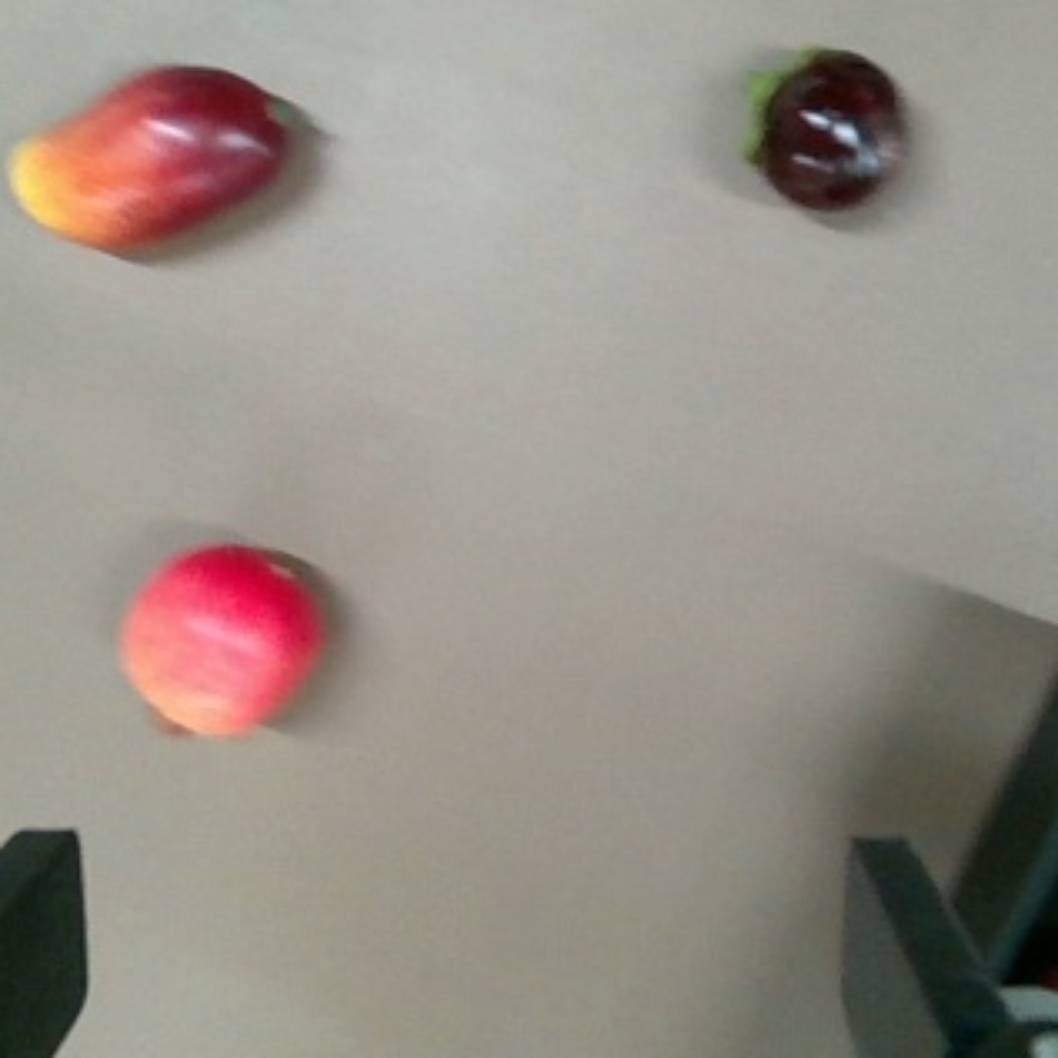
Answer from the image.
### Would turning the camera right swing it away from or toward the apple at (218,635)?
away from

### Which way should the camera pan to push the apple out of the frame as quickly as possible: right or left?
right

